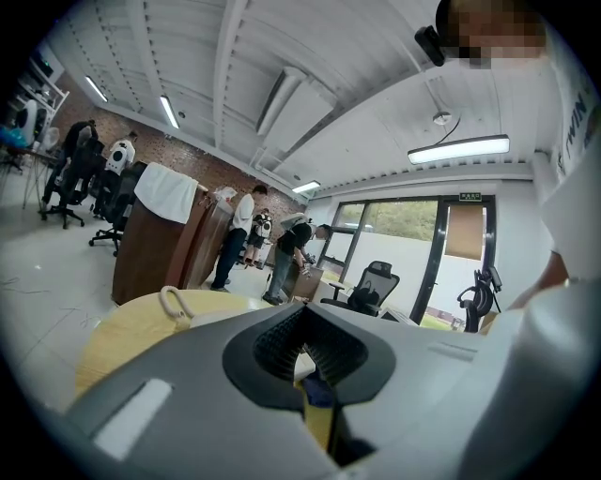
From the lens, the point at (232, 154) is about 3.44 m away.
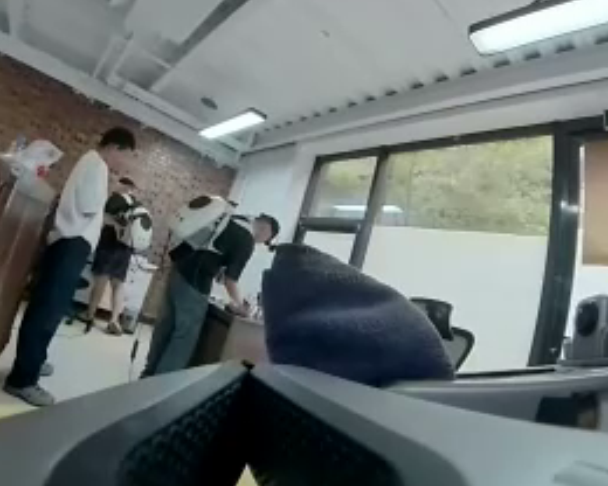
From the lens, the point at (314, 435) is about 0.08 m away.
